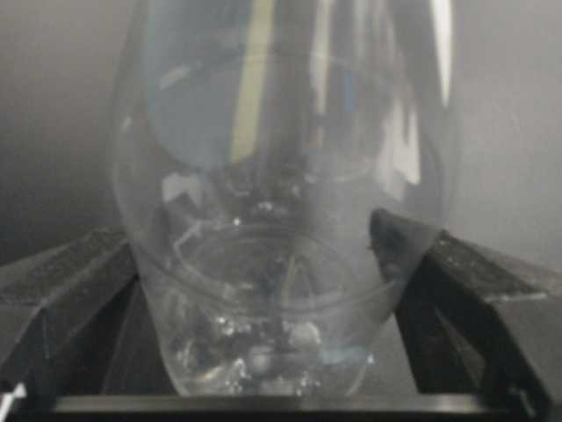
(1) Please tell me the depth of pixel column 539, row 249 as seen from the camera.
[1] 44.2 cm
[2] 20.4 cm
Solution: [2]
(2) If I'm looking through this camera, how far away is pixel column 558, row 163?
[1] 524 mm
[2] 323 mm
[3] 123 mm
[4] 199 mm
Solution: [4]
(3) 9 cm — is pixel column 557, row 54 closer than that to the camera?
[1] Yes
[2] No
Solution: [2]
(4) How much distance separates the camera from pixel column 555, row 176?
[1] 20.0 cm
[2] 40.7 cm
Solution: [1]
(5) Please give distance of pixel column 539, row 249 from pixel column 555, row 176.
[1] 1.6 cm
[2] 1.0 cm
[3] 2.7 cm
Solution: [3]
